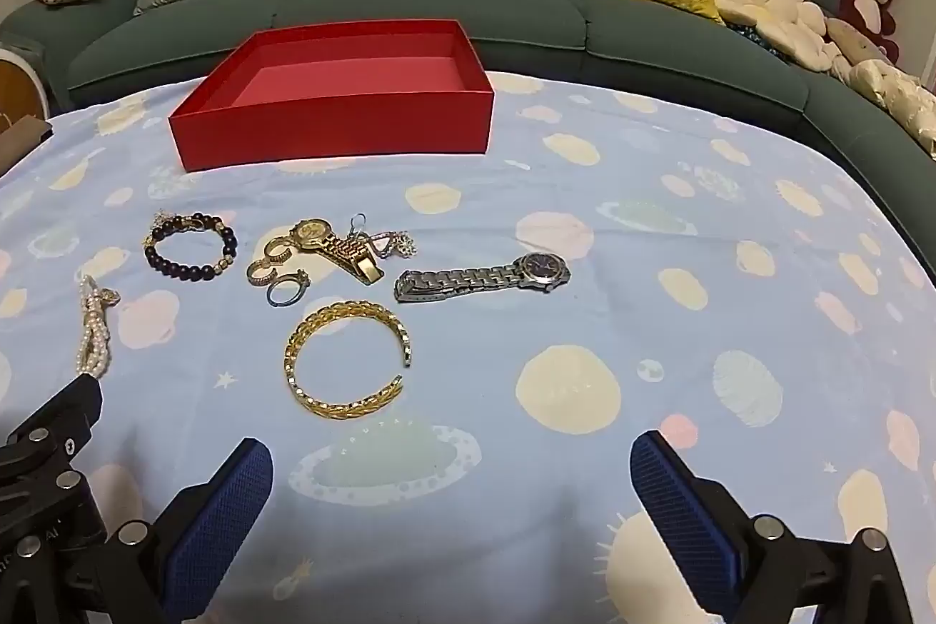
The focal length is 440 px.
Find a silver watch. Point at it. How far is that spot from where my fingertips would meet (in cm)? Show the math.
Where the fingertips would meet: pixel (451, 429), depth ~ 12.9 cm
Silver watch: pixel (544, 272), depth ~ 22.8 cm
Forward = object depth - fingertip depth = 22.8 - 12.9 = 9.9 cm
Right of the fingertips ~ 5.0 cm
Down from the fingertips ~ -5.5 cm
Total distance = sqrt(forward**2 + right**2 + down**2) = sqrt(9.9**2 + 5.0**2 + (-5.5)**2) = 12.4 cm
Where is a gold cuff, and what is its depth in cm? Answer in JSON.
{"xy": [358, 307], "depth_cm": 21.2}
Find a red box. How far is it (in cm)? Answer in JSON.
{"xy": [405, 111], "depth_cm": 27.9}
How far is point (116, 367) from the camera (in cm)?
17.8
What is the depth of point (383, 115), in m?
0.279
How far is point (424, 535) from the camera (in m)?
0.144
